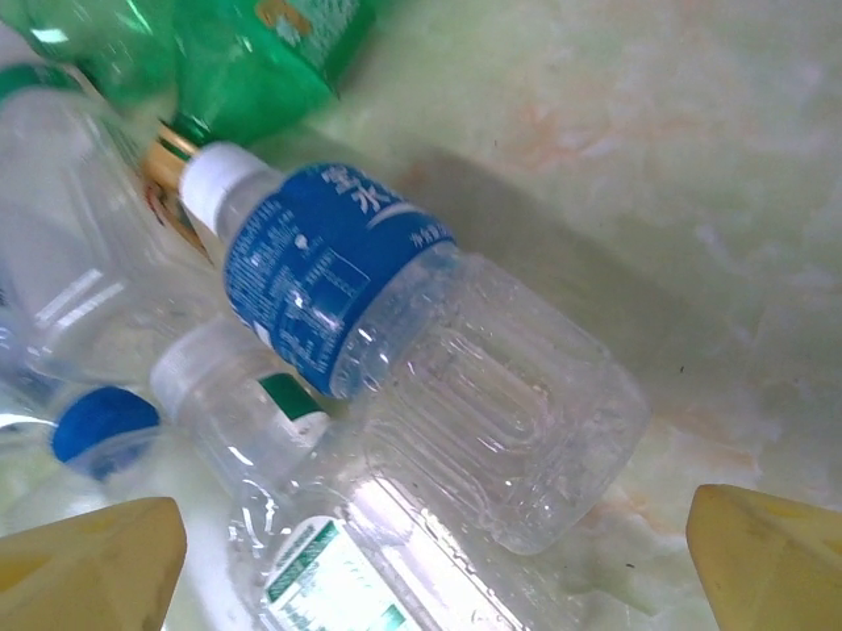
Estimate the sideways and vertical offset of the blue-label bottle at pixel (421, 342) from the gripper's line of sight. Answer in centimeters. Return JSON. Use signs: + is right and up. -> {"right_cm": -0.3, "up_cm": 0.7}
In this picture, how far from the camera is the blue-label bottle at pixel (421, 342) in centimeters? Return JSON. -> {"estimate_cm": 14.1}
